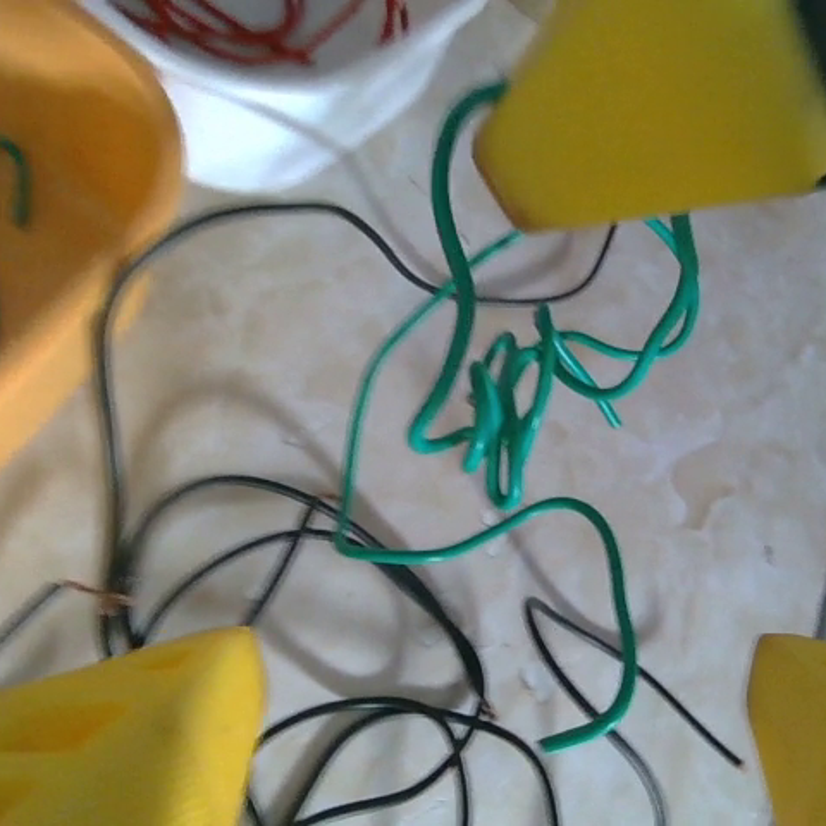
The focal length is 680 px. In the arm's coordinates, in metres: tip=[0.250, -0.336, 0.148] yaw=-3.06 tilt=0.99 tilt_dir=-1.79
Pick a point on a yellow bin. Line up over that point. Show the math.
Yellow bin: at (50, 81)
Spot straight below the gripper: (328, 714)
Gap right in the image ≈ -0.108 m
Gap up in the image ≈ 0.161 m
Image right, in the arm's axes = (cos(yaw), sin(yaw)) = (cos(-3.06), sin(-3.06)) = (-0.997, -0.082)
Image up, in the arm's axes = (-sin(yaw), cos(yaw)) = (0.082, -0.997)
Move = gap right · image right + gap up · image up = -0.108 · (-0.997, -0.082) + 0.161 · (0.082, -0.997) = (0.121, -0.152) m
New position = tip + move = (0.250, -0.336) + (0.121, -0.152) = (0.371, -0.488) m
Distance to move = √(0.121² + (-0.152)²) = 0.194 m
Lined up before the move (within 0.02 m)? 0.194 ≥ 0.02, so no
